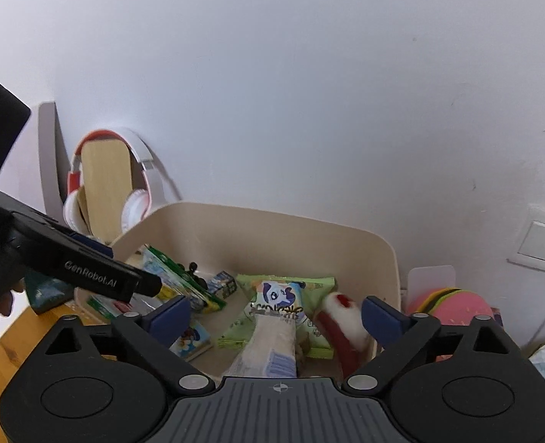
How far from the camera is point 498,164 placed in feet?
0.878

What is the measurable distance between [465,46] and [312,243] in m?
0.292

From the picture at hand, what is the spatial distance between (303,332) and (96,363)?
232 millimetres

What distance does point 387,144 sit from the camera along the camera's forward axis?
1.005ft

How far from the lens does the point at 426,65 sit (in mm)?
248

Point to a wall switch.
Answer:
(542,240)

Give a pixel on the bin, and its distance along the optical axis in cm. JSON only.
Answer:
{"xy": [282, 228], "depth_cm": 35.1}

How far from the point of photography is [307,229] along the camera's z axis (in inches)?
13.41

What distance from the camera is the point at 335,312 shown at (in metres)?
0.293

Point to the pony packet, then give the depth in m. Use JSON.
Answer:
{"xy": [282, 301], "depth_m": 0.286}

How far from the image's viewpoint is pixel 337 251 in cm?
33.8

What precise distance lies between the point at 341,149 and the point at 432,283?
18.1 cm

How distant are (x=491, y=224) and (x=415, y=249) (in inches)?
4.45

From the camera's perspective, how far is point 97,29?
0.339 m

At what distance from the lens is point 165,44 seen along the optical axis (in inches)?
12.72

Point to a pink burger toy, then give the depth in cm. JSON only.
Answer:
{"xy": [458, 305], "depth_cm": 22.6}

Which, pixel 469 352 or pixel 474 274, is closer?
pixel 469 352

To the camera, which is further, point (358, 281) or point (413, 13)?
point (358, 281)

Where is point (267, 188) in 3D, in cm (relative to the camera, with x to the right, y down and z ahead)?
(-0.6, -4.3, 38.0)

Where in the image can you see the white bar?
(270, 347)

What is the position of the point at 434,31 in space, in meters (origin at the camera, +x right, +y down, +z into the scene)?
(0.164, -0.202, 0.224)
